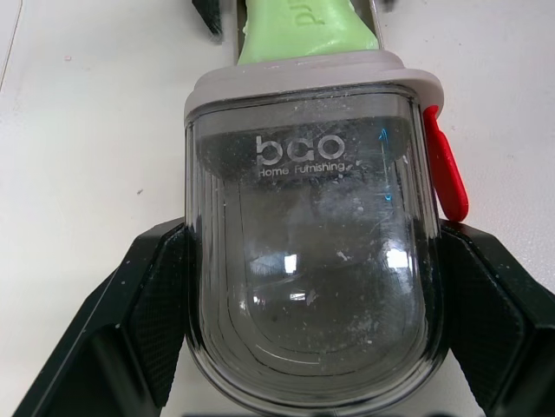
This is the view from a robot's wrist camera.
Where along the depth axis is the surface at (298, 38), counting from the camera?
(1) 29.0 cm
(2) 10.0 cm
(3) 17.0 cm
2
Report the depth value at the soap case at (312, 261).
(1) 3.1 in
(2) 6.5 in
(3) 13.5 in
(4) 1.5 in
1
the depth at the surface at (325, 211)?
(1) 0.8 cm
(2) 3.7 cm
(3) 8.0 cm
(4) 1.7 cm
3
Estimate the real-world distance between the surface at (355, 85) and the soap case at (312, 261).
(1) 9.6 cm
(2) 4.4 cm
2
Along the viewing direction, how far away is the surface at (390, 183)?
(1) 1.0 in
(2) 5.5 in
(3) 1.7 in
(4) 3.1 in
4
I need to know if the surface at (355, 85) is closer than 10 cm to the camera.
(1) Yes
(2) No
1
